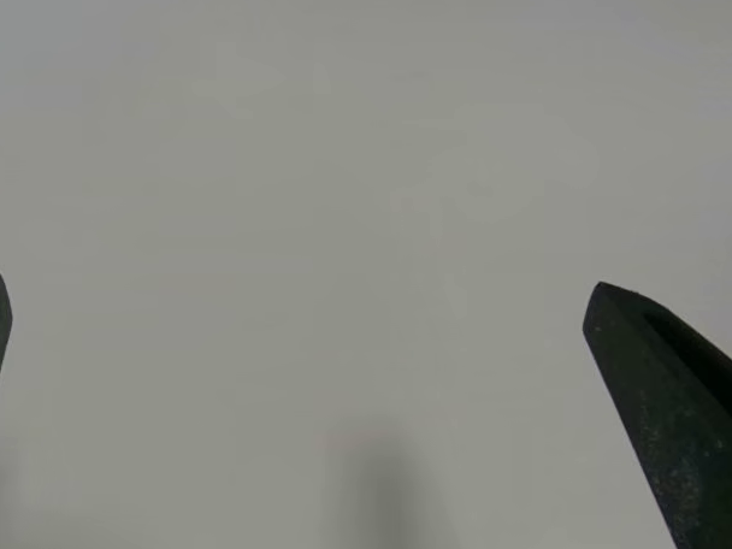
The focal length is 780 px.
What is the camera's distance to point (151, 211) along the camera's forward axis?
0.267 meters

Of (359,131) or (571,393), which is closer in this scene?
(571,393)

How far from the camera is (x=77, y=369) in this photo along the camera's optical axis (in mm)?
222

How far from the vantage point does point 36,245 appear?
0.853 feet

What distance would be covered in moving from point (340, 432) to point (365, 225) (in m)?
0.077

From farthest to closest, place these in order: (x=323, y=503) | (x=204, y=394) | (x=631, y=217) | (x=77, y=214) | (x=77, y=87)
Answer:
(x=77, y=87)
(x=77, y=214)
(x=631, y=217)
(x=204, y=394)
(x=323, y=503)

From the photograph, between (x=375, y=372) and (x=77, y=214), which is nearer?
(x=375, y=372)

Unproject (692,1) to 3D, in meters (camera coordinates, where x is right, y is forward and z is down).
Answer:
(0.121, 0.323, -0.102)

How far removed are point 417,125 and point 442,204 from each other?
4.2 cm

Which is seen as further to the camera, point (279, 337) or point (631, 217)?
point (631, 217)

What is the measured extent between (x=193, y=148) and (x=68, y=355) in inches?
3.88

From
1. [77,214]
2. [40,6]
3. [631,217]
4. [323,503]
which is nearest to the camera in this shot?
[323,503]

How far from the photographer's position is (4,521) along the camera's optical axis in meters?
0.189

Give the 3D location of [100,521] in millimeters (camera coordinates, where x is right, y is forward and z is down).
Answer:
(-68, 188, 64)

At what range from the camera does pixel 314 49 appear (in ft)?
1.068

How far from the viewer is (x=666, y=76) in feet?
0.962

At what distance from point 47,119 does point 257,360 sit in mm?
162

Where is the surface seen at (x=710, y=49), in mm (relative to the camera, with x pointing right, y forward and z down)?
(119, 302, -78)

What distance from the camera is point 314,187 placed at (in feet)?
0.884

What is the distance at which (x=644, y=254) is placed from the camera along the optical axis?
9.40 inches

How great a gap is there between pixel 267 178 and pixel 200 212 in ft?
0.088

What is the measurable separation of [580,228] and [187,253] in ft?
0.401

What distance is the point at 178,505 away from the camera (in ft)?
0.626
